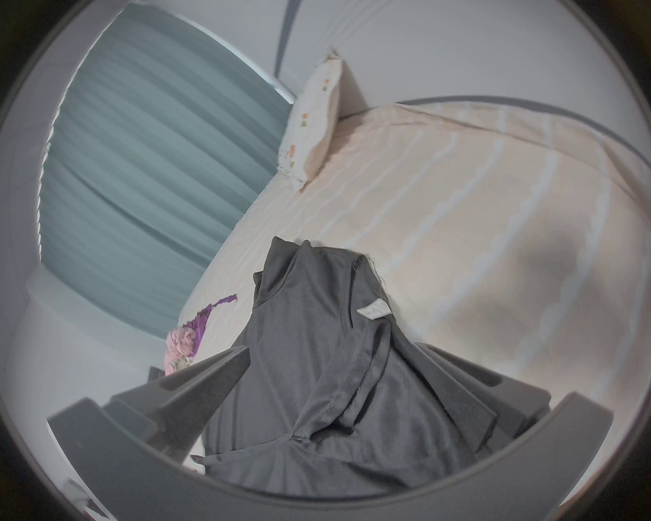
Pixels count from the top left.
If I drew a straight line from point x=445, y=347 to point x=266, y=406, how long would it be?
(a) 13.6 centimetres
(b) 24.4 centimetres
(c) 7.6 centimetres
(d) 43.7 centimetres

(b) 24.4 centimetres

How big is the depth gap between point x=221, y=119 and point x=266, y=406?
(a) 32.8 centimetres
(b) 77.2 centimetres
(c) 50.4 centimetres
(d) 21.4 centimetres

(b) 77.2 centimetres

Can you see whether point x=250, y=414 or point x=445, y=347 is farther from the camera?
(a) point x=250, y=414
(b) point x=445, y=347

(a) point x=250, y=414

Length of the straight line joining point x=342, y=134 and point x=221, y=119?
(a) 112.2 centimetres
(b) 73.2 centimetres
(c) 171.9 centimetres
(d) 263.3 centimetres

(a) 112.2 centimetres

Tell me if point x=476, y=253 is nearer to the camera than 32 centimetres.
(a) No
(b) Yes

(b) Yes

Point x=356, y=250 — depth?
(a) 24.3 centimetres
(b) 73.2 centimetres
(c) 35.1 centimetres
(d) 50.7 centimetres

(a) 24.3 centimetres

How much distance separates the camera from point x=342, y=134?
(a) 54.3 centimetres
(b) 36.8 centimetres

(a) 54.3 centimetres

